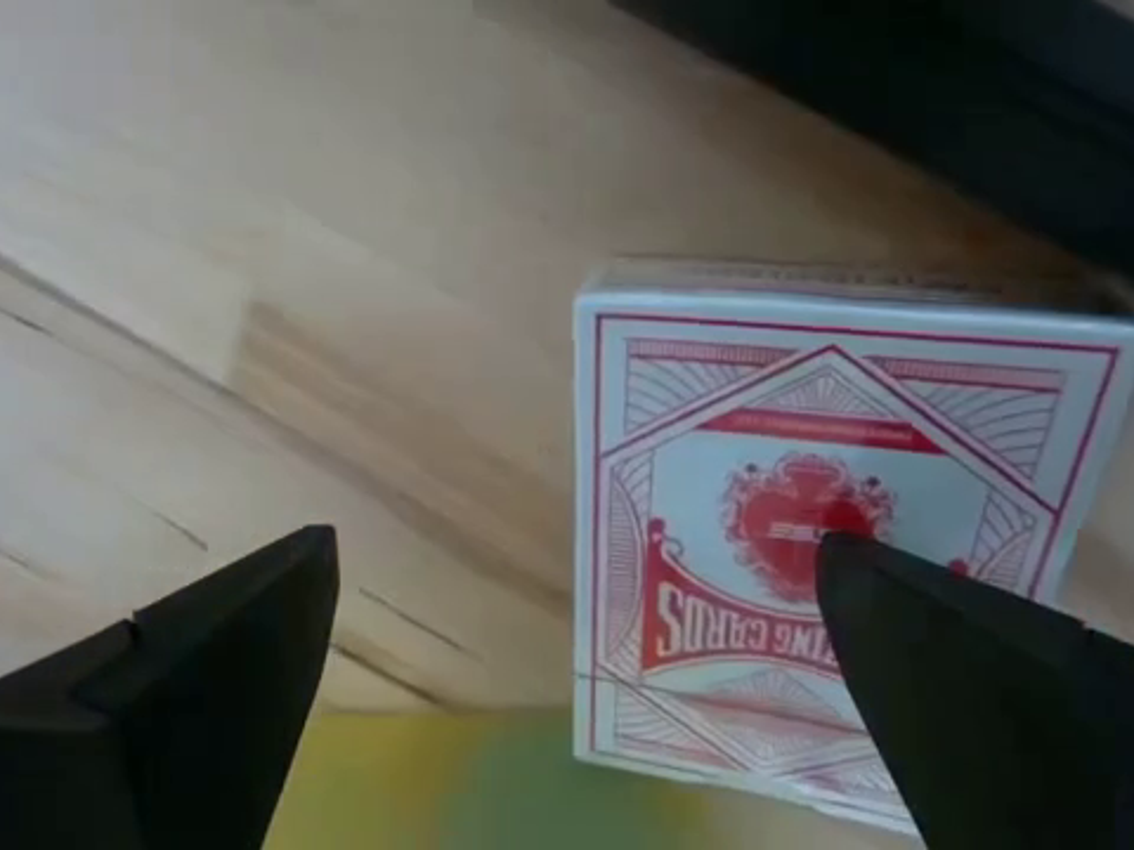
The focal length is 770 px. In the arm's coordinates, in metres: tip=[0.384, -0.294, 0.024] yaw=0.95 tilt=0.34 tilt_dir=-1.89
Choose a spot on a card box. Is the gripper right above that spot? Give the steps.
Card box: at (771, 520)
Where the gripper would land: (615, 496)
Gap right in the image ~ 0.024 m
Gap up in the image ~ 0.000 m
Image right, in the arm's axes = (cos(yaw), sin(yaw)) = (cos(0.95), sin(0.95)) = (0.582, 0.813)
Image up, in the arm's axes = (-sin(yaw), cos(yaw)) = (-0.813, 0.582)
Move = gap right * image right + gap up * image up = 0.024 * (0.582, 0.813) + 0.000 * (-0.813, 0.582) = (0.014, 0.020) m
Target = tip + move = (0.384, -0.294) + (0.014, 0.020) = (0.398, -0.274) m
Distance to move = sqrt(0.014**2 + 0.020**2) = 0.024 m
Lined up (within 0.02 m)? 0.024 >= 0.02, so no
